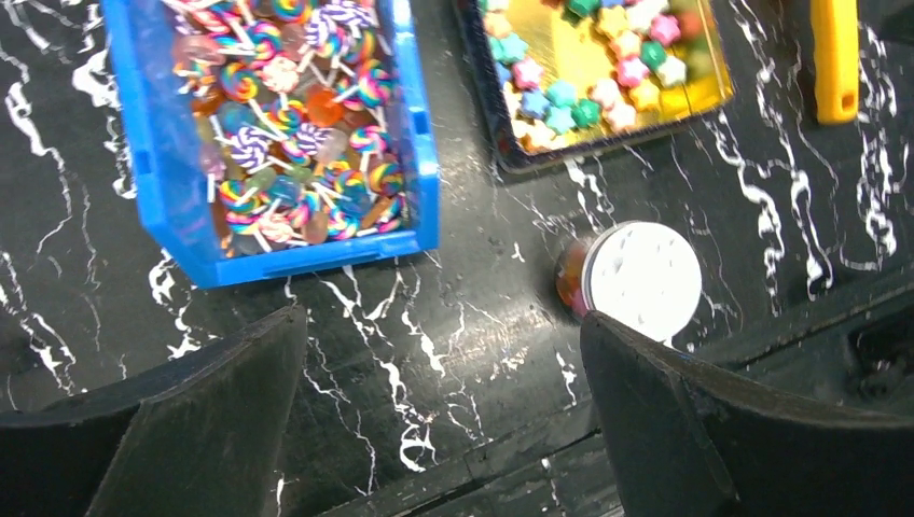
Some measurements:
Operator: How far forward is the white lid, measured from the fingertips along where the gripper points (m)? Digits only.
Robot: 0.117
Operator: How far forward is the yellow scoop, measured from the fingertips along where the gripper points (m)? Digits only.
Robot: 0.293
Operator: lateral offset of the white lid from the gripper fingers (m)? Digits only. Count right as positive.
Robot: +0.137
Operator: how much do we shift the wrist sideways to center the fingers on the yellow scoop
Use m. Digits only. Count right as positive.
Robot: +0.315
